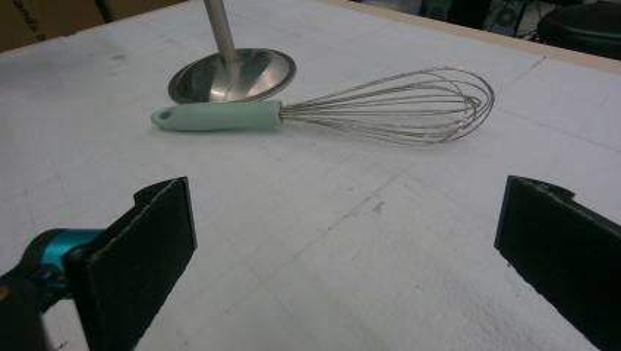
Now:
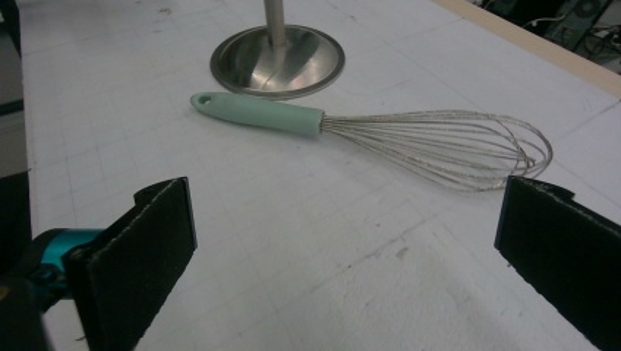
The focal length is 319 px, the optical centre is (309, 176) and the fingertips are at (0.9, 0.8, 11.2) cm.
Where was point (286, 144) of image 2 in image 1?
[250, 140]
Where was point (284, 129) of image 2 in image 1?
[247, 125]
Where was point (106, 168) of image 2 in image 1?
[69, 193]
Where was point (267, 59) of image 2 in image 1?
[222, 74]
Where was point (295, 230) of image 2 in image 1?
[270, 208]
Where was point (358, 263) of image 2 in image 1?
[337, 224]
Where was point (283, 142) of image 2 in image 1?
[247, 139]
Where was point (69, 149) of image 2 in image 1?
[29, 183]
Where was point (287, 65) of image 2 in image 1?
[243, 76]
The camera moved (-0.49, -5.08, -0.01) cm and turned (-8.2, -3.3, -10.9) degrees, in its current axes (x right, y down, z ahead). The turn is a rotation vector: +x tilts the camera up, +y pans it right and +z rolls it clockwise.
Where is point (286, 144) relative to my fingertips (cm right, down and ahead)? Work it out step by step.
Match in image 1: (250, 140)
Lens distortion: small
Corrected for the turn = (250, 140) rotated by (8.2, 3.3, 10.9) degrees = (280, 84)
Parallax in y = 84 − 144 = -60 px
Pixels from centre = 84 − 176 = -92 px
Depth = (focal length × move down − pixels from centre × move ahead) ÷ parallax = (319 × (-5.08) − (-92) × (-0.01)) ÷ (-60) = (-1620.52 − 0.92) ÷ (-60) = -1621.44 ÷ (-60) = 27.0 cm
Right of the camera = (x − centre x) × depth ÷ focal length = (286 − 309) × 27.0 ÷ 319 = -1.9 cm
Down from the camera = (y − centre y) × depth ÷ focal length = (144 − 176) × 27.0 ÷ 319 = -2.7 cm
From the fingertips = (right, down, depth) − fingertips = (-1.9, -2.7, 27.0) − (0.9, 0.8, 11.2) = (-2.8, -3.5, 15.8) cm
Would the fingertips close on that exact spot? no
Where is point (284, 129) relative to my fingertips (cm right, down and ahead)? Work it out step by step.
Match in image 1: (247, 125)
Lens distortion: small
Corrected for the turn = (247, 125) rotated by (8.2, 3.3, 10.9) degrees = (279, 68)
Parallax in y = 68 − 129 = -61 px
Pixels from centre = 68 − 176 = -108 px
Depth = (focal length × move down − pixels from centre × move ahead) ÷ parallax = (319 × (-5.08) − (-108) × (-0.01)) ÷ (-61) = (-1620.52 − 1.08) ÷ (-61) = -1621.6 ÷ (-61) = 26.6 cm
Right of the camera = (x − centre x) × depth ÷ focal length = (284 − 309) × 26.6 ÷ 319 = -2.1 cm
Down from the camera = (y − centre y) × depth ÷ focal length = (129 − 176) × 26.6 ÷ 319 = -3.9 cm
From the fingertips = (right, down, depth) − fingertips = (-2.1, -3.9, 26.6) − (0.9, 0.8, 11.2) = (-3.0, -4.7, 15.4) cm
Would the fingertips close on that exact spot? no
